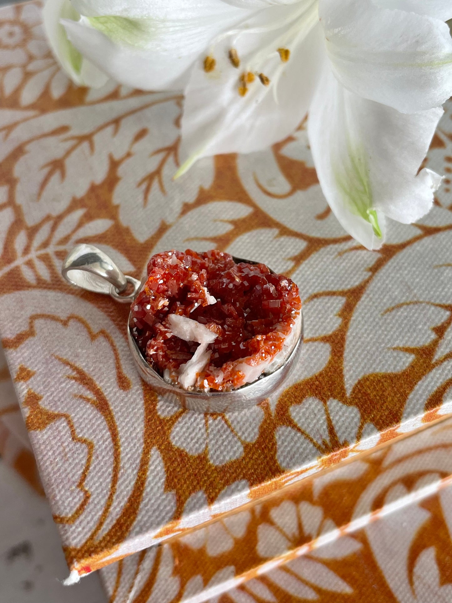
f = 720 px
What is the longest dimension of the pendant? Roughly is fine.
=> 3 centimetres
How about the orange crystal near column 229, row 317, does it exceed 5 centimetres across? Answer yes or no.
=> No
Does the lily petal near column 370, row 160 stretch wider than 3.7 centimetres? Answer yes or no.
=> No
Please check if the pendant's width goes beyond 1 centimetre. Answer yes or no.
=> Yes
